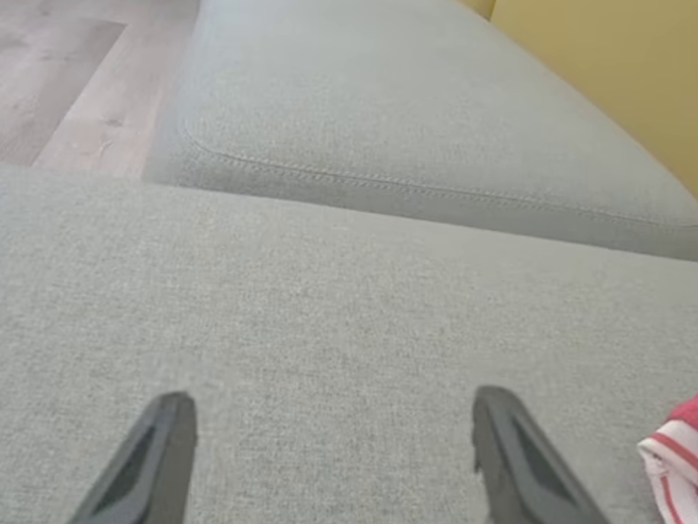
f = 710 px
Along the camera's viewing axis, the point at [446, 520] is 23.0 centimetres out.
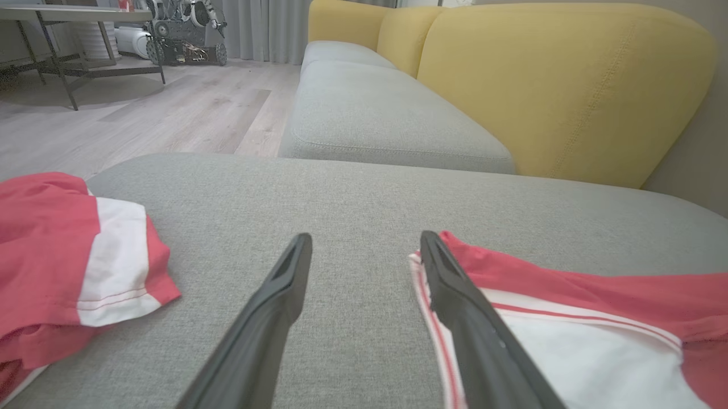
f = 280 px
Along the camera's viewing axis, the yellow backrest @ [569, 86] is 57.5 centimetres out.
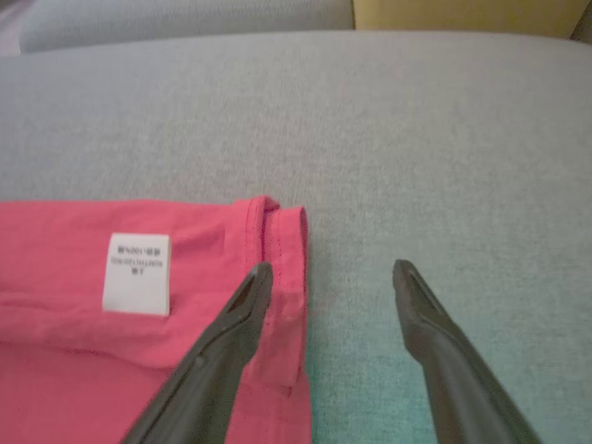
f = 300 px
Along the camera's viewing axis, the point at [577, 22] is 38.5 centimetres out.
